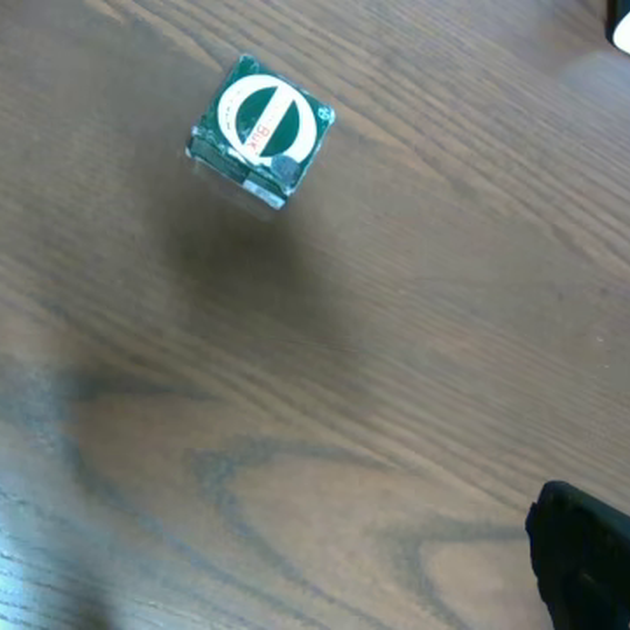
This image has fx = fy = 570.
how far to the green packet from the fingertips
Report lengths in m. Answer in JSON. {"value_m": 0.248}
